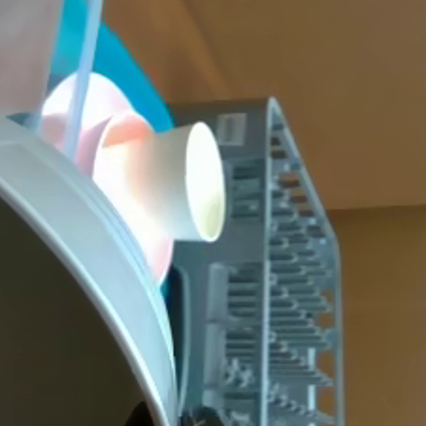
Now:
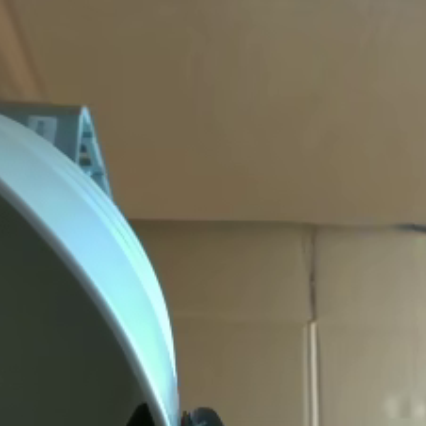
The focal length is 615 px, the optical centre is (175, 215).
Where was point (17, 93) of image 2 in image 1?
[209, 93]
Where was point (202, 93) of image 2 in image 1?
[403, 67]
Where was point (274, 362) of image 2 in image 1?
out of view
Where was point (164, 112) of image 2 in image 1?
[364, 93]
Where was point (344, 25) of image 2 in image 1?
out of view
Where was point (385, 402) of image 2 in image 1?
out of view
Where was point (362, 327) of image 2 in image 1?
out of view
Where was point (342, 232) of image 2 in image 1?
out of view
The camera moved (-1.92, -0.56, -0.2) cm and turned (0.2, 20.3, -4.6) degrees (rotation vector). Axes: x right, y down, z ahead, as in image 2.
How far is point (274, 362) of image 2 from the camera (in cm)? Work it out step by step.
In image 1: out of view, so can't triangulate
Depth by eye ≈ 122.1 cm
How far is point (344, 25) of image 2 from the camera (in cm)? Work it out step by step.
In image 1: out of view, so can't triangulate
Depth by eye ≈ 66.4 cm
